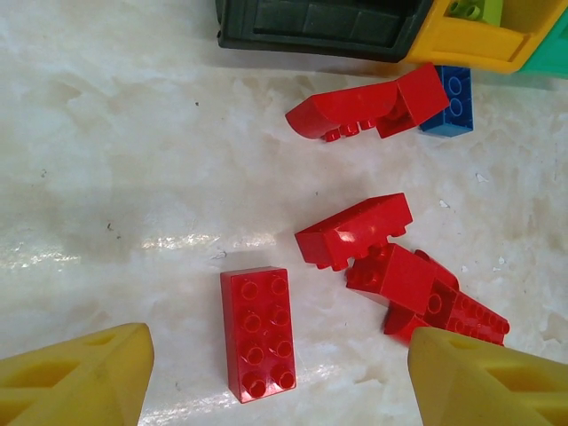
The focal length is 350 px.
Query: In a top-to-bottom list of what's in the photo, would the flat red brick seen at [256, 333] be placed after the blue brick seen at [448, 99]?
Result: yes
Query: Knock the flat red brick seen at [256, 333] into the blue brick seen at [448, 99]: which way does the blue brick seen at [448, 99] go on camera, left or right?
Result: right
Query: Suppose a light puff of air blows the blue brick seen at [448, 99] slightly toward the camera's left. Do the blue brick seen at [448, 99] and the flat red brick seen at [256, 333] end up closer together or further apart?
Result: closer together
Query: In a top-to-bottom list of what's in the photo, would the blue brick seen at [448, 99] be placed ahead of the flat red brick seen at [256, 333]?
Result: yes
